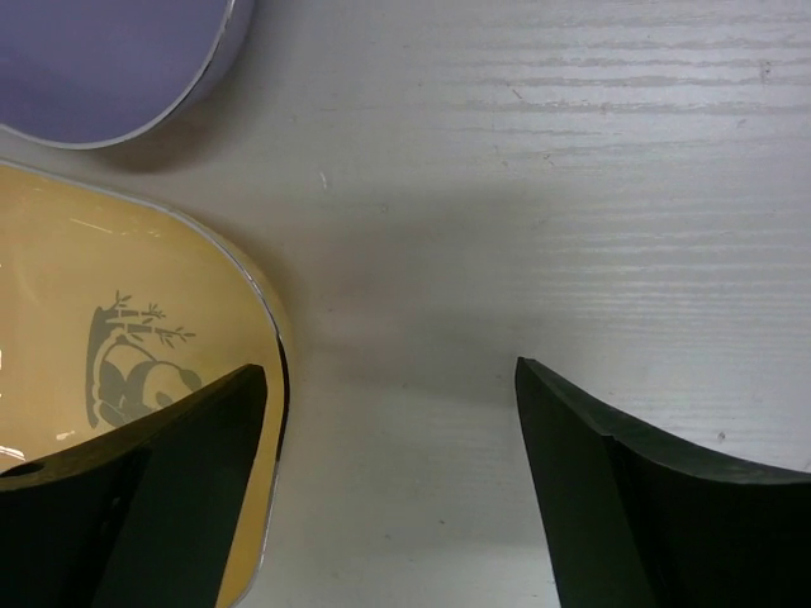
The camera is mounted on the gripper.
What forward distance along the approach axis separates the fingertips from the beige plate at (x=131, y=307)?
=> ~2.9 cm
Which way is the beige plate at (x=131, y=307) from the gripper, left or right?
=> left
